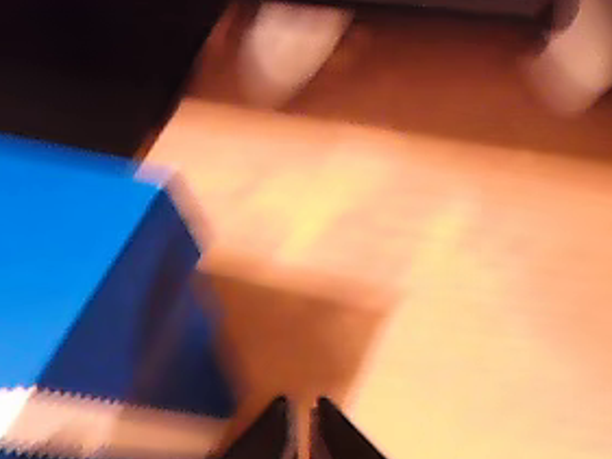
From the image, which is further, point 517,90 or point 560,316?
point 517,90

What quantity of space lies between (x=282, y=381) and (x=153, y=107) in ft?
0.508

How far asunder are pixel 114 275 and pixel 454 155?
0.656ft

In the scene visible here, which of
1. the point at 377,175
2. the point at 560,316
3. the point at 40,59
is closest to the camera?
the point at 560,316

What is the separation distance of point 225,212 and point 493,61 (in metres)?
0.138

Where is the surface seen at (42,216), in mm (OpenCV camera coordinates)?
(-70, -3, 261)

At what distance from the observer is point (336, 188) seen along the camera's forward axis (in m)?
0.410

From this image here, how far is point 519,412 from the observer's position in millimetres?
333

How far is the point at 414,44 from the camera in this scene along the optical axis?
457 millimetres

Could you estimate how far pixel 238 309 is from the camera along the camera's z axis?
37.9 cm

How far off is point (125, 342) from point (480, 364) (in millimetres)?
141

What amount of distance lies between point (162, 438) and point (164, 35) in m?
0.234

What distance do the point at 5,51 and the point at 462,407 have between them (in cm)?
29.1

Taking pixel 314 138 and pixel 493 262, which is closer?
pixel 493 262

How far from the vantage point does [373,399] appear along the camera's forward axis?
0.345 metres

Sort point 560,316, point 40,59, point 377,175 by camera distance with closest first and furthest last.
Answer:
point 560,316 → point 377,175 → point 40,59

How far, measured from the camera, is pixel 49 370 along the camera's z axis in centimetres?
23.2

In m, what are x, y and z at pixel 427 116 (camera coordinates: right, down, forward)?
(0.053, -0.049, 0.427)

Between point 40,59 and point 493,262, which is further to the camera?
point 40,59

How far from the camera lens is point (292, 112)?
1.454ft

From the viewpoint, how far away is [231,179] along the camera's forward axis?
1.389 ft

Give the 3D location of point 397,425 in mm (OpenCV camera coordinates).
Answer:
(31, 67, 337)

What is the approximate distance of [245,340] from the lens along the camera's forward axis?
1.212ft
